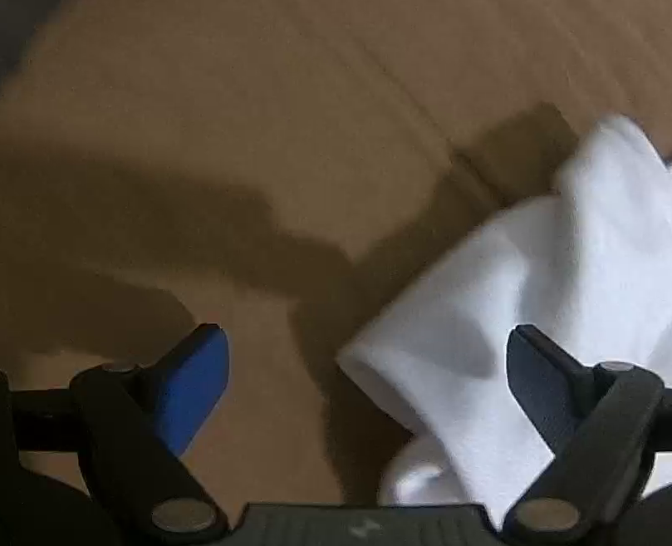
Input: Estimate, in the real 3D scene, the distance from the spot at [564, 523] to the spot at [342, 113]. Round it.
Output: approximately 0.18 metres
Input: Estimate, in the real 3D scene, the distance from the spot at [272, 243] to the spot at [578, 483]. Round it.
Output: approximately 0.13 metres
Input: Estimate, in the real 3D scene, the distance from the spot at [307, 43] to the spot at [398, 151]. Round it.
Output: approximately 0.05 metres
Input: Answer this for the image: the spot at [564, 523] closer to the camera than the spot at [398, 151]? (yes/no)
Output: yes
